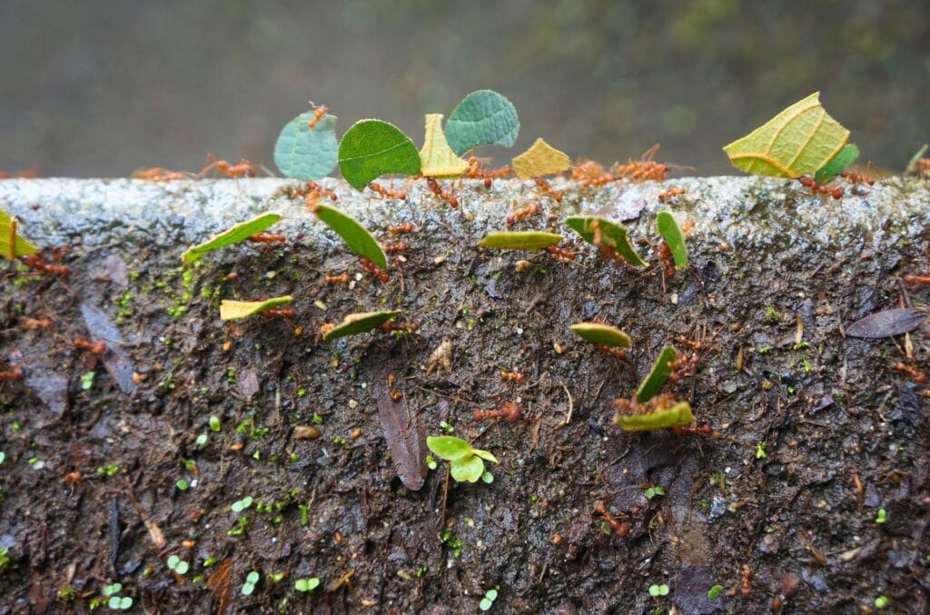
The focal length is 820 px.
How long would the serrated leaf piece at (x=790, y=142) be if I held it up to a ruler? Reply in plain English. 17 mm end to end.
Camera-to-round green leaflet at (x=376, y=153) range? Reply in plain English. Maybe 115 mm.
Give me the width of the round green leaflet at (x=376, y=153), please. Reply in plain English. Around 11 mm, I'd say.
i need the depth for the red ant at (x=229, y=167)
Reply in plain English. Looks like 128 mm.
